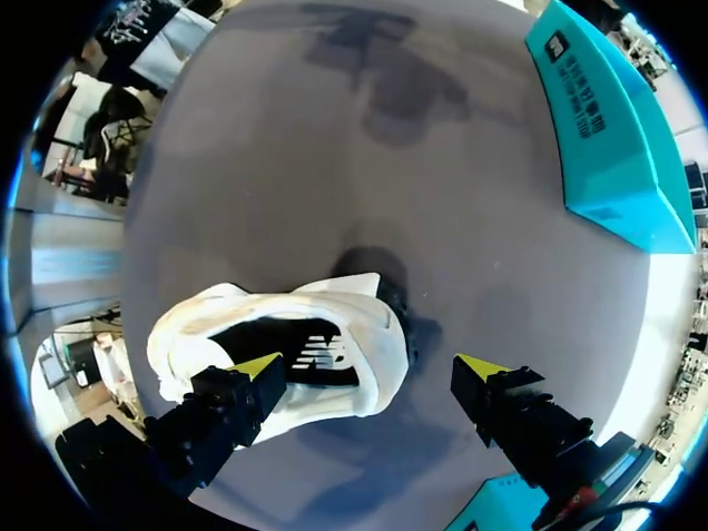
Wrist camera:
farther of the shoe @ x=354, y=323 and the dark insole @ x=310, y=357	The dark insole.
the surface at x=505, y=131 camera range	0.195 meters.
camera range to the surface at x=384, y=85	0.207 meters.
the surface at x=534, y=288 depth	0.196 meters.
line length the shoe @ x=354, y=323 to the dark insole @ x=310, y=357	0.076 meters.
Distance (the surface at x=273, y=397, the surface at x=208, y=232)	0.211 meters.
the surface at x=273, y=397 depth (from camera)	0.089 meters.
